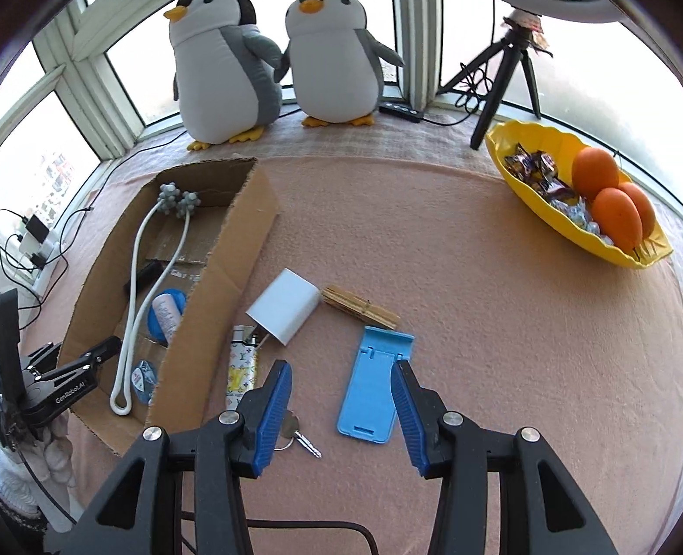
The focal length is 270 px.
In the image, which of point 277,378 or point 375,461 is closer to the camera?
point 277,378

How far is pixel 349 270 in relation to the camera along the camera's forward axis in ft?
0.718

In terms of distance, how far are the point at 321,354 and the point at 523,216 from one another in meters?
0.241

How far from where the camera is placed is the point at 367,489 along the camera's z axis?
0.446 feet

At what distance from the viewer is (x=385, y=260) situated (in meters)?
0.219

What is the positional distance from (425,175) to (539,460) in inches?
10.84

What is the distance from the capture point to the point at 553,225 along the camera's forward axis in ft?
0.610

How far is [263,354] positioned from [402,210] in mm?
175

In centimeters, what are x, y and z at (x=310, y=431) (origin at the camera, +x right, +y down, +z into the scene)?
(-2.1, 10.4, 16.1)

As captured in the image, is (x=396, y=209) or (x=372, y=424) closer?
(x=372, y=424)

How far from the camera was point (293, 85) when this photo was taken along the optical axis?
11.93 inches

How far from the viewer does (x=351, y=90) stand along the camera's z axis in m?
0.288

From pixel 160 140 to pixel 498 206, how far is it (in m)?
0.657

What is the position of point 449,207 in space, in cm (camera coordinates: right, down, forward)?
(10.4, -6.9, 24.1)

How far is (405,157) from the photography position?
11.38 inches

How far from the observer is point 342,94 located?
294 mm

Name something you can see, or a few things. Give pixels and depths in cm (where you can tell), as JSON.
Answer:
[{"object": "black tripod", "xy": [500, 82]}, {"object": "blue phone stand", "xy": [374, 387], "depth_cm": 16.8}, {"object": "white box", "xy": [285, 307], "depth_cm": 18.5}, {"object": "patterned lighter", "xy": [241, 370], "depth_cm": 17.7}, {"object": "yellow bowl", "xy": [535, 139], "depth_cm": 24.6}]

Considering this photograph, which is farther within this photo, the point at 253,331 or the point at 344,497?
the point at 253,331
